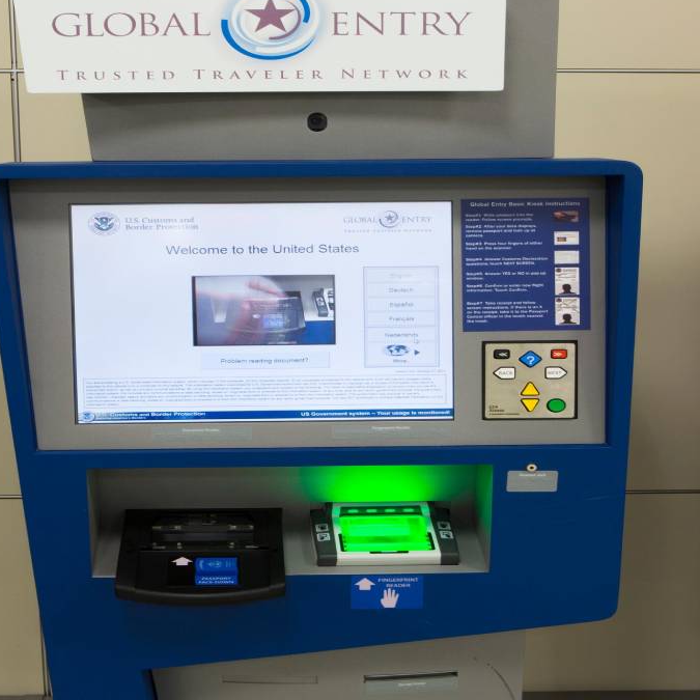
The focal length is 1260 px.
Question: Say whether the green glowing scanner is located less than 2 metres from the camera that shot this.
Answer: yep

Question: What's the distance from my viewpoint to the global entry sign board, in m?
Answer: 1.23

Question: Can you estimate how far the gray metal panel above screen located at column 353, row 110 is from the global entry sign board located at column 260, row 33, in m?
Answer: 0.12

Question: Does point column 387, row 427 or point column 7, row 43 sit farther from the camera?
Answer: point column 7, row 43

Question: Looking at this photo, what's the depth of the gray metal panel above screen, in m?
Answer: 1.27

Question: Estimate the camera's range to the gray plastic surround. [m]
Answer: 1.28

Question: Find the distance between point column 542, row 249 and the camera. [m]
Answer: 1.26

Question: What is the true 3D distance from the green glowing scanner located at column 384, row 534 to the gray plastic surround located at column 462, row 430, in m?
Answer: 0.14

